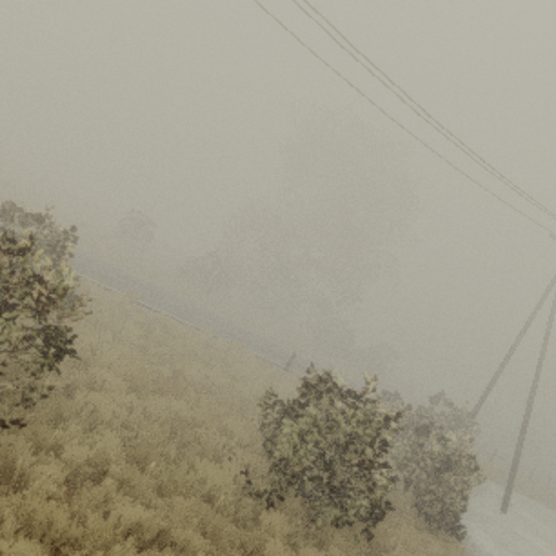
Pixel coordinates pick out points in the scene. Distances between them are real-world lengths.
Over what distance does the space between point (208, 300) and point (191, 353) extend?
18.4 metres

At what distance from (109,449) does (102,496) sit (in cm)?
153

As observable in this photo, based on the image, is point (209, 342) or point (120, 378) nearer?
point (120, 378)

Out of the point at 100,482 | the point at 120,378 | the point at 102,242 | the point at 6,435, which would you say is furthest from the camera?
the point at 102,242

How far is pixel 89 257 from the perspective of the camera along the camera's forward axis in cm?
2702

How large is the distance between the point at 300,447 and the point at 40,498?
16.1 ft

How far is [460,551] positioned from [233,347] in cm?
1187

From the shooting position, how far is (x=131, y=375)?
1270cm

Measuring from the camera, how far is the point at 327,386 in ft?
33.6

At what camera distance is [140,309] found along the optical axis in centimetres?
2114

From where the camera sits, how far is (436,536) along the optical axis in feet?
45.8

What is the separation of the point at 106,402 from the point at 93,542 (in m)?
3.69

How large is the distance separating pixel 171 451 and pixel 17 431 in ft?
9.90

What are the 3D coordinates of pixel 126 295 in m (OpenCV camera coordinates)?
(-5.43, 0.60, 21.26)

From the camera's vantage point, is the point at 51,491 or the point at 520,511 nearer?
the point at 51,491

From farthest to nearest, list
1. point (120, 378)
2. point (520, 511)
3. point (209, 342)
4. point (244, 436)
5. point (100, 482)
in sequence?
point (520, 511), point (209, 342), point (244, 436), point (120, 378), point (100, 482)

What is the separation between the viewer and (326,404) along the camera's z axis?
9.83 m

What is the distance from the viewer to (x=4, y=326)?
7.26 m

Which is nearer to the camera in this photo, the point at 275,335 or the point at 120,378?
the point at 120,378
